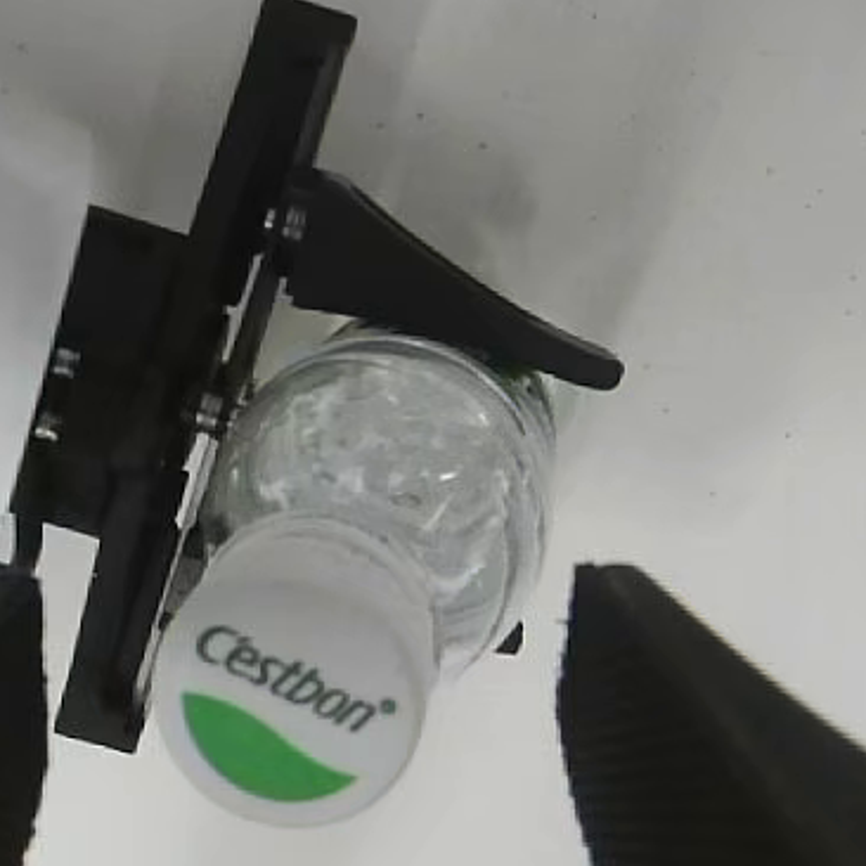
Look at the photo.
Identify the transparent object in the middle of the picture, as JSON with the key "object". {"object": "clear bottle"}
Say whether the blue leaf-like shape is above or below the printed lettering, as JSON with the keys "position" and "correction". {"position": "below", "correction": "the leaf-like shape is green, not blue"}
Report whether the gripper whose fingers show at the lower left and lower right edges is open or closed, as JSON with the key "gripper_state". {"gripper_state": "open"}
how much distance between gripper fingers and the cap located at (292, 701) 6mm
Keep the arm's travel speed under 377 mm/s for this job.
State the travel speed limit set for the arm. 377 mm/s
